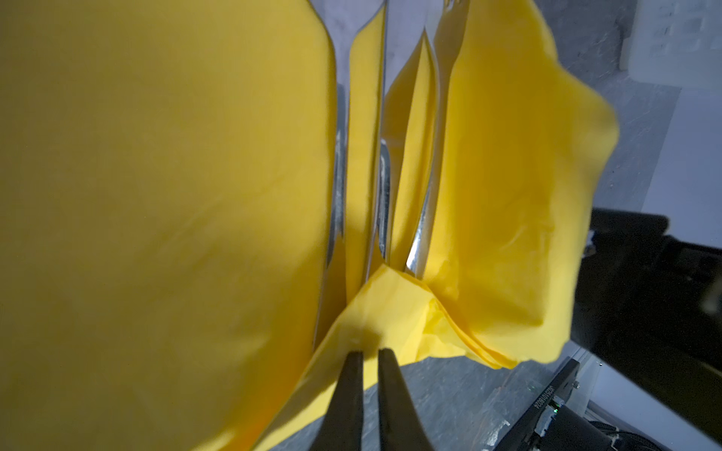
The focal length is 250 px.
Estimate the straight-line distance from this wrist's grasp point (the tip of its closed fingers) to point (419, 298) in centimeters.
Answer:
3.4

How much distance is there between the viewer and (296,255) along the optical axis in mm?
83

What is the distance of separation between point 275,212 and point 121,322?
4.3cm

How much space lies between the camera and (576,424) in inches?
11.66

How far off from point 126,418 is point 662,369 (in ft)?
0.600

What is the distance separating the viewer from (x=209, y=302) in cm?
7.1

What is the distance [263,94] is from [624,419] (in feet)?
2.685

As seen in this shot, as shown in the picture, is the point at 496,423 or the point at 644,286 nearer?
the point at 644,286

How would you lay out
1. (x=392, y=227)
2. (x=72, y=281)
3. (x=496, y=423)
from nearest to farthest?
1. (x=72, y=281)
2. (x=392, y=227)
3. (x=496, y=423)

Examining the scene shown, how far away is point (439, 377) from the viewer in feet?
0.526

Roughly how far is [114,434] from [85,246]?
0.048 meters

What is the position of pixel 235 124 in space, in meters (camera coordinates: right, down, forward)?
(-0.033, -0.023, 0.064)

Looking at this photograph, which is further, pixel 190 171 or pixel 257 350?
pixel 257 350

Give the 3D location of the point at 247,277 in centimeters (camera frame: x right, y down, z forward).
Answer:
(-3.5, 1.6, 7.6)

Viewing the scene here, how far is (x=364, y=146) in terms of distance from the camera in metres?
0.086

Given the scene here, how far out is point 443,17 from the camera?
8.7 centimetres

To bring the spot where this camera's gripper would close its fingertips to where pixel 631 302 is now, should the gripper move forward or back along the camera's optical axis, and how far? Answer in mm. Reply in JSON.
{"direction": "forward", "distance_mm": 26}

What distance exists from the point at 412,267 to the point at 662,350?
0.105 meters

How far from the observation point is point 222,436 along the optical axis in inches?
3.29

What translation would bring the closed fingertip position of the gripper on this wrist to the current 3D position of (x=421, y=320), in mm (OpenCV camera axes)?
(26, -9, 20)

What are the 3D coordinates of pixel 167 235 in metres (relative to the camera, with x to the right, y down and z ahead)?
(-0.048, 0.003, 0.062)

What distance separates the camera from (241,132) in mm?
65

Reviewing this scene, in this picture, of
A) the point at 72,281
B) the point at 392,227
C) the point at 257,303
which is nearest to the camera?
the point at 72,281

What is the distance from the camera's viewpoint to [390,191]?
0.314 feet

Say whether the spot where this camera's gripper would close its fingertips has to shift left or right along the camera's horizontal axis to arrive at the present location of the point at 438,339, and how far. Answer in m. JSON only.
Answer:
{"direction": "right", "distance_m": 0.035}

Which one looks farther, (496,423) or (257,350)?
(496,423)
